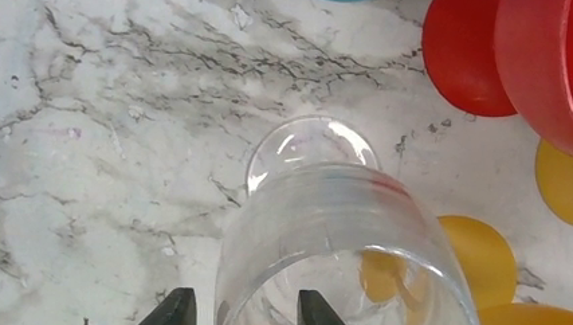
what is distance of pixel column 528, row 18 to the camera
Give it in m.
0.145
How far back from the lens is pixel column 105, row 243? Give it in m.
0.304
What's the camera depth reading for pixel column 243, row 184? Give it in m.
0.299
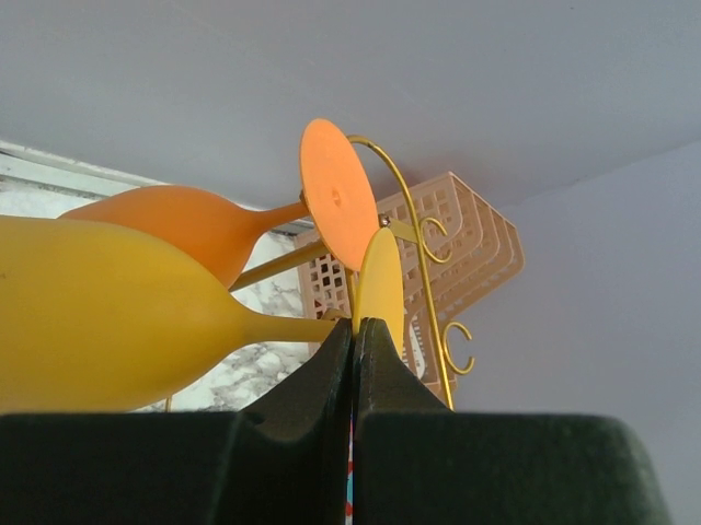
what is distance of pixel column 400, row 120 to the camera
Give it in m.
0.543
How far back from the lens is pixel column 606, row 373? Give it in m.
0.886
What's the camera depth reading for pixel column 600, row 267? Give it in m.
0.903
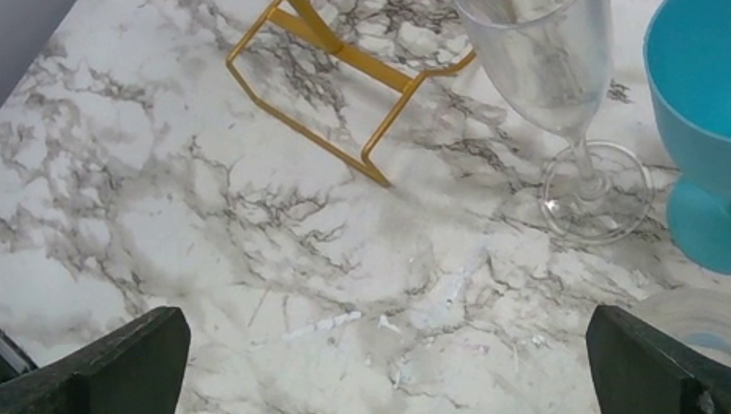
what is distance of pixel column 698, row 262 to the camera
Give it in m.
0.373
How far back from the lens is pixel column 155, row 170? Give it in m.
0.579
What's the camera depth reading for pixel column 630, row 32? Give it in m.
0.446
